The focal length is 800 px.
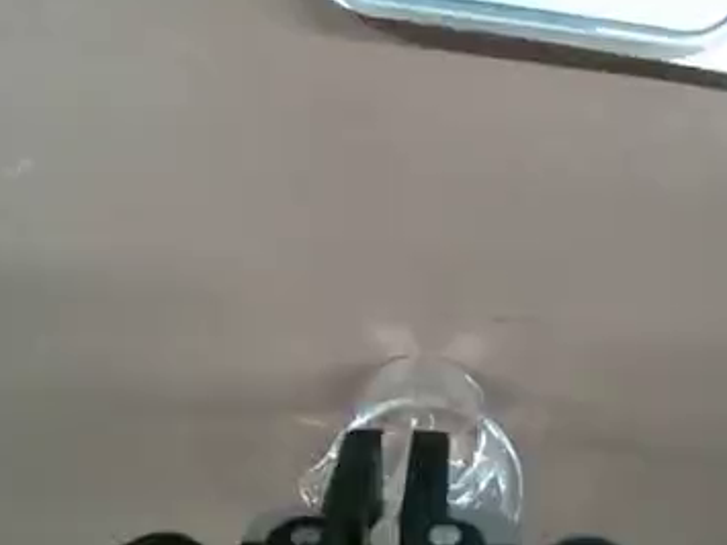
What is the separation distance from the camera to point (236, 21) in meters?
0.29

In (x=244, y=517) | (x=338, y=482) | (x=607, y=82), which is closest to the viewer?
(x=338, y=482)

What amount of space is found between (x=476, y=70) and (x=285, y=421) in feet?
0.49

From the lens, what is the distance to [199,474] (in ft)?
1.02

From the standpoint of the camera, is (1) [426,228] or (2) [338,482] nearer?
(2) [338,482]

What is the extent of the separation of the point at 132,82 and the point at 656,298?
0.21m

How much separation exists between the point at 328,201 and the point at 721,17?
152mm

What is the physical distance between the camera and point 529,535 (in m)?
0.31

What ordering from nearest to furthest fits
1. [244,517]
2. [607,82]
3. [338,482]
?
[338,482] → [607,82] → [244,517]

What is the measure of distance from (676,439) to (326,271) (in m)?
0.15

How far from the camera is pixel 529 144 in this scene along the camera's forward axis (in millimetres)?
292

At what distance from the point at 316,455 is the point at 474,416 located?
2.43 inches

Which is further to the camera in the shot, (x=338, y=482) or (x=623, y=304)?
(x=623, y=304)

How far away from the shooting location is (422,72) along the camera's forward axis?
291mm

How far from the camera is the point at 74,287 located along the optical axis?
0.31m

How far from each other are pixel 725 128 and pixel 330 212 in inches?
6.02

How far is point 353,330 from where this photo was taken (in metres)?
0.30

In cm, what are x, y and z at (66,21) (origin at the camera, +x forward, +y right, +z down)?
(29.7, -10.9, -9.3)

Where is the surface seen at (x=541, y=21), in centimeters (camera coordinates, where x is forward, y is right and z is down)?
(25.3, 5.9, -8.3)

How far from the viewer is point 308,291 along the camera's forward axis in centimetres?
30.2

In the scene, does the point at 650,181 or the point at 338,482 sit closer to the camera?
the point at 338,482

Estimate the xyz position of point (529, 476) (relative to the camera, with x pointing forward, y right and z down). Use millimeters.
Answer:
(305, 64, 78)

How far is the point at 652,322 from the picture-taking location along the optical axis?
29.6 cm
